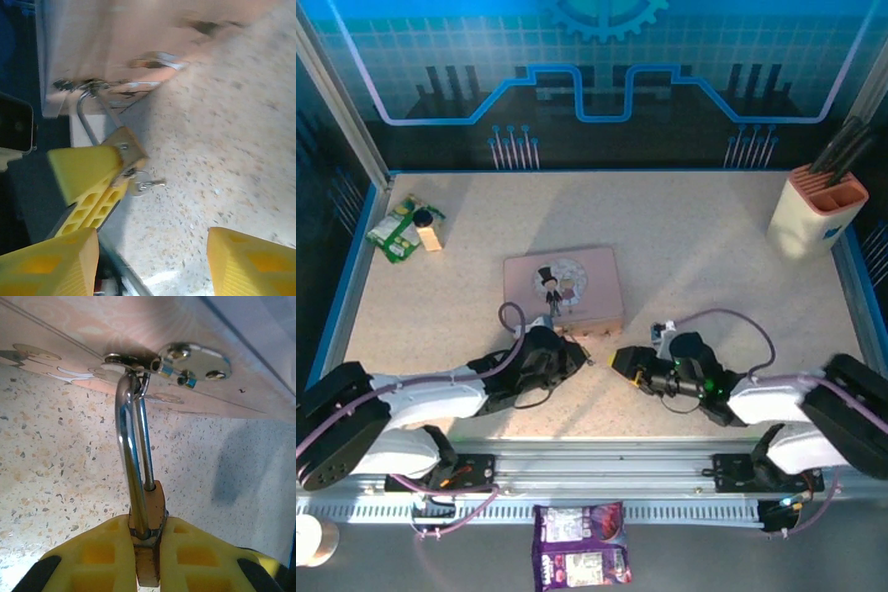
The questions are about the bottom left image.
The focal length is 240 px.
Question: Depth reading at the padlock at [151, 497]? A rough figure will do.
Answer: 9cm

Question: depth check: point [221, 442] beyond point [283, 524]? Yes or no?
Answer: no

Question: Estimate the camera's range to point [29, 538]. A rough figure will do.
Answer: 11cm

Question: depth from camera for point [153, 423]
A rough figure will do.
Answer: 16cm

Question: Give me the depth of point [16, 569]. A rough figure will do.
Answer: 11cm

